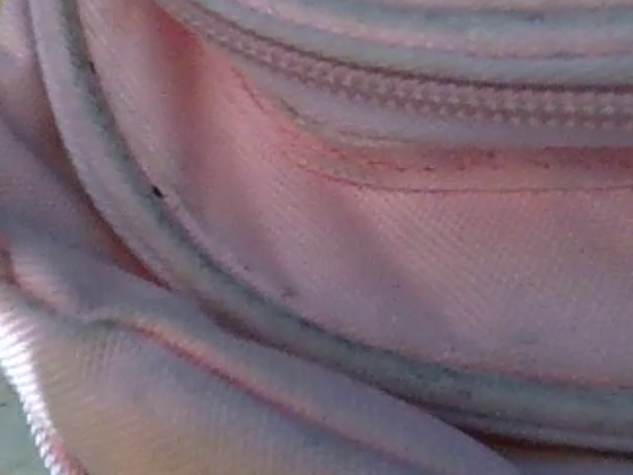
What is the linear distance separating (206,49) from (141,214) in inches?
0.79

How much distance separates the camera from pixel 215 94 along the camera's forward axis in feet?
0.28

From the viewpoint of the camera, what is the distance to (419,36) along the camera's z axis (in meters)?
0.07

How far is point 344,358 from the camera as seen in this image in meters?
0.08

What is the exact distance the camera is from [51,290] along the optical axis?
73mm

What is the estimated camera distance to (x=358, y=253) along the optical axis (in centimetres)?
8.0

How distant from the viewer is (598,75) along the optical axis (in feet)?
0.23

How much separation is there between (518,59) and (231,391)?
40 mm

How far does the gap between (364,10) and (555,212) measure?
27mm

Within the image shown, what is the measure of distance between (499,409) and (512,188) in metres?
0.02

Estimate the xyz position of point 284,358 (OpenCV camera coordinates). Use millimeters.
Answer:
(-3, 12, 74)

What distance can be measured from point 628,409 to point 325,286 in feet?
0.10

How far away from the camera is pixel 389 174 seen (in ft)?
0.27

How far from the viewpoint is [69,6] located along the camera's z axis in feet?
0.28

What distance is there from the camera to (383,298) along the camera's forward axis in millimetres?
78

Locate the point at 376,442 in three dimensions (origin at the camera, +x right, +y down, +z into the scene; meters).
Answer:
(0.005, 0.019, 0.069)

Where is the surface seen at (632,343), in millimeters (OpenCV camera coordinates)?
(29, 10, 72)
